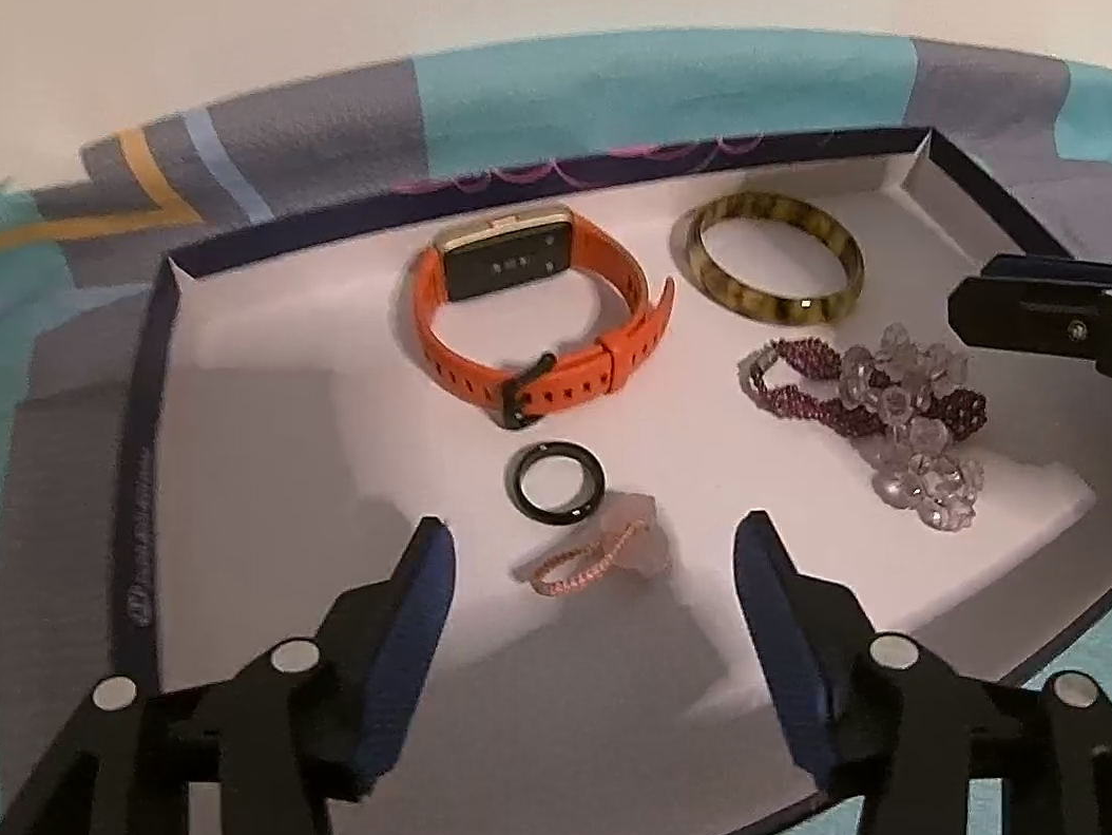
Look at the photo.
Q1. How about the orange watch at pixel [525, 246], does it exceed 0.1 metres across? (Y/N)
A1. N.

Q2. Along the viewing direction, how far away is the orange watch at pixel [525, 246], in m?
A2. Around 0.189 metres.

